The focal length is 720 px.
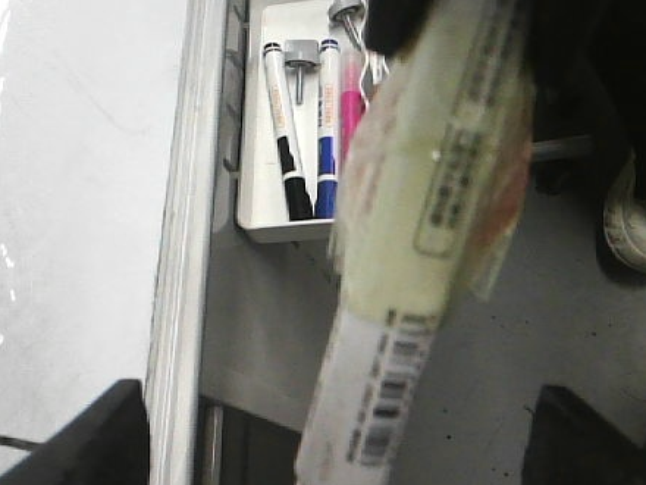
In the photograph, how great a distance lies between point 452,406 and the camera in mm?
1076

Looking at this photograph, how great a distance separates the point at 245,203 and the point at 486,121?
0.373 m

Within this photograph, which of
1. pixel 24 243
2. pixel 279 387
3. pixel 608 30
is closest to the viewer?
pixel 24 243

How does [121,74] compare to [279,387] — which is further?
[279,387]

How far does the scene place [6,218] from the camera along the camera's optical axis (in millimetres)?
261

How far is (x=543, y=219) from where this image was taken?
3.765 feet

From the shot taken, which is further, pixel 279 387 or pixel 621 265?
pixel 621 265

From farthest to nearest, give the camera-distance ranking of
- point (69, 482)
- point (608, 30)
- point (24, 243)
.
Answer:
point (608, 30) → point (24, 243) → point (69, 482)

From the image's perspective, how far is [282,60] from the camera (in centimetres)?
50.4

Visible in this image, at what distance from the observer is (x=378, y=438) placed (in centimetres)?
10.3

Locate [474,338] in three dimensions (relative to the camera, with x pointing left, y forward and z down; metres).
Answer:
(-0.233, 1.106, 0.147)

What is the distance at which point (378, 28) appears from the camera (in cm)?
9.4

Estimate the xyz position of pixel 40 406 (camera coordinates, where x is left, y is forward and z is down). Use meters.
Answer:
(0.095, 0.249, 0.055)

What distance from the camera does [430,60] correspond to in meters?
0.090

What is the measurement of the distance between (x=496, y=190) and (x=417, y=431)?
102.7cm

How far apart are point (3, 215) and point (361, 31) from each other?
321mm

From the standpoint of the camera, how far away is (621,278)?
1.072 m

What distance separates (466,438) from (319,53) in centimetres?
72.0

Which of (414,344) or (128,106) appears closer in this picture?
(414,344)

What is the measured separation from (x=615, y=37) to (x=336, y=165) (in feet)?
1.596

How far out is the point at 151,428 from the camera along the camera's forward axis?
0.267m

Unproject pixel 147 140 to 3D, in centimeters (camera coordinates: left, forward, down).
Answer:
(7.3, 30.3, -4.3)

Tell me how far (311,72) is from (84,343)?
0.299m
